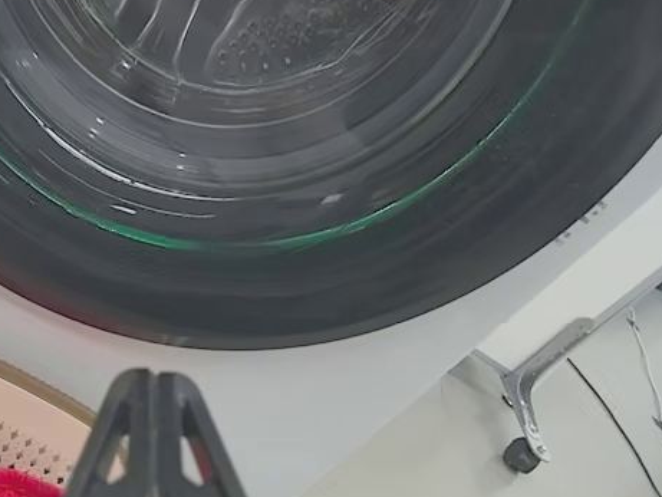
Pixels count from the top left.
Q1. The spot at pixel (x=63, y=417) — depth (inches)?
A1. The depth is 15.5 in.

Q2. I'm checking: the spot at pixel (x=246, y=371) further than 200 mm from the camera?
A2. yes

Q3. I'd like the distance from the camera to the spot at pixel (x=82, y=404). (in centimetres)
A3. Approximately 40.9 cm.

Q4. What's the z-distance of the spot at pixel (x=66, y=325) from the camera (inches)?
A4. It's roughly 15.0 in from the lens.

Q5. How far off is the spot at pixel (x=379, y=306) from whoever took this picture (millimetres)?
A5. That's 358 mm.

